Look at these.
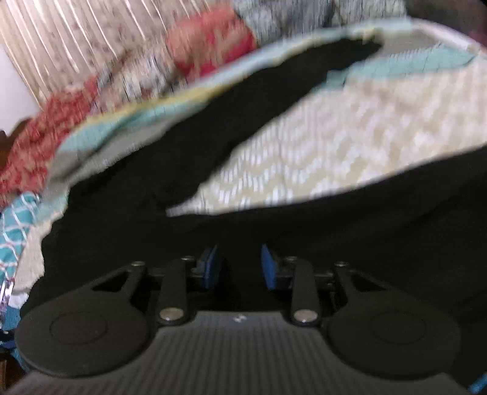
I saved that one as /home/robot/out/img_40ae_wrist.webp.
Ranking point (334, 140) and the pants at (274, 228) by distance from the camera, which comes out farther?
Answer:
point (334, 140)
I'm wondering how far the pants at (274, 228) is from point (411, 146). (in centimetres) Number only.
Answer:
15.8
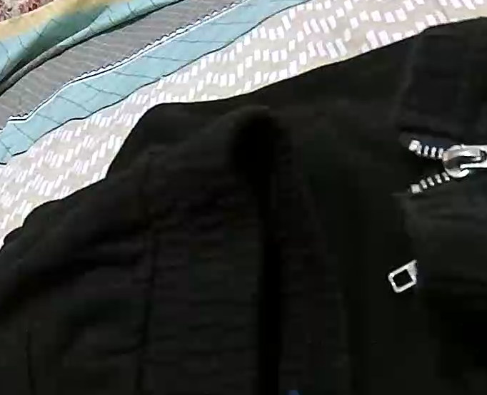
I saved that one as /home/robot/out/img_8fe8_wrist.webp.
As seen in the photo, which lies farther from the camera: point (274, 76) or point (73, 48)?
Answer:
point (73, 48)
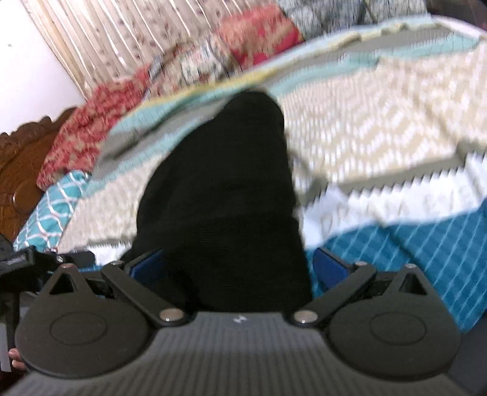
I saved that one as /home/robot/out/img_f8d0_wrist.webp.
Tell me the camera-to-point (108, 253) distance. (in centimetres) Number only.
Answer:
37.8
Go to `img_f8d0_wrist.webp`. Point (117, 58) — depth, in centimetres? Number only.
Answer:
118.3
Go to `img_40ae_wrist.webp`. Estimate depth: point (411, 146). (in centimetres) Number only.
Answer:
16.6
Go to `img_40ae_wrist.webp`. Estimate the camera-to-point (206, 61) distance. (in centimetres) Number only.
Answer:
55.3
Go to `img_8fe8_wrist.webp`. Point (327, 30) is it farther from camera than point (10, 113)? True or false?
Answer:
false
